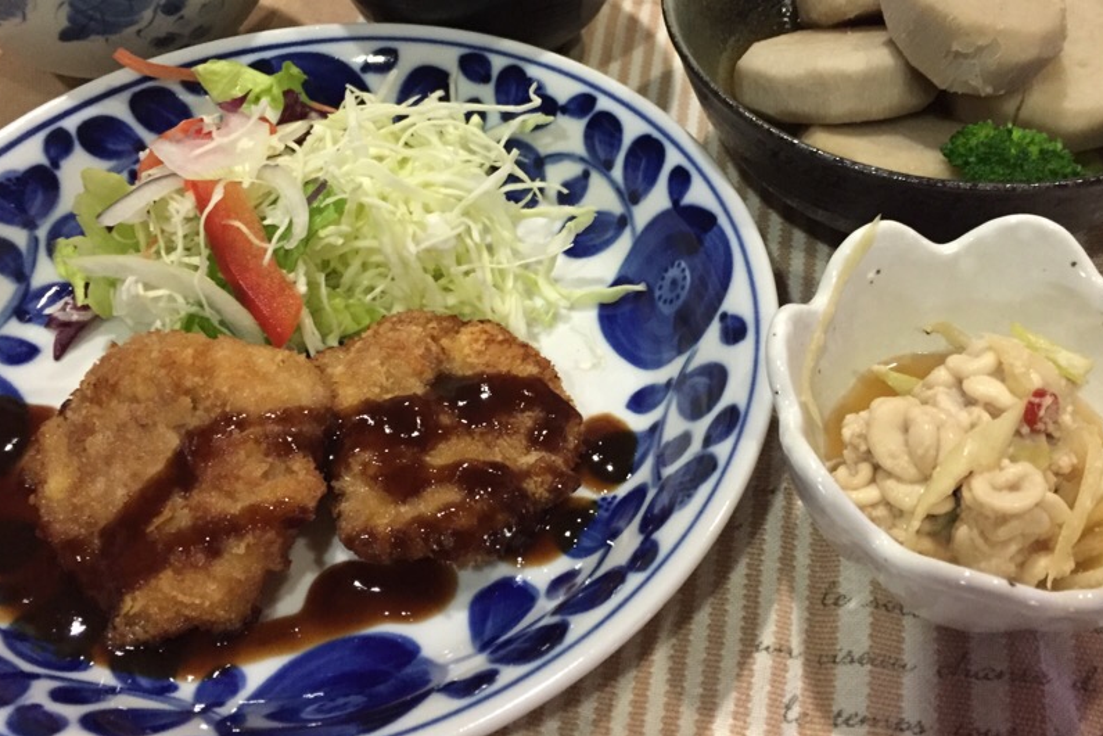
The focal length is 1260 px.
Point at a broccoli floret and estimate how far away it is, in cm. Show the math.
Location: (1009, 154)
Edge pixels: (942, 147), (1082, 167)
Size in the image = √((1082 - 942)² + (167 - 147)²) = 141 px
Physical size ≈ 3.9 cm
Distance from the camera = focal length × physical size / size in the image = 1260 × 3.9 / 141 = 34.9 cm
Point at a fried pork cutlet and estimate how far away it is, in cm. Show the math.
Location: (182, 480)
Edge pixels: (107, 641), (268, 347)
Size in the image = √((268 - 107)² + (641 - 347)²) = 335 px
Physical size ≈ 8.8 cm
Distance from the camera = focal length × physical size / size in the image = 1260 × 8.8 / 335 = 33.1 cm
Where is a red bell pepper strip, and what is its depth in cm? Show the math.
Location: (240, 244)
Edge pixels: (173, 128), (290, 336)
Size in the image = √((290 - 173)² + (336 - 128)²) = 239 px
Physical size ≈ 7.2 cm
Distance from the camera = focal length × physical size / size in the image = 1260 × 7.2 / 239 = 38.0 cm
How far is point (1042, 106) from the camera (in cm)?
36.9
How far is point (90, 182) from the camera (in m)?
0.39
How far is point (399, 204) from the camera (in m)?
0.40
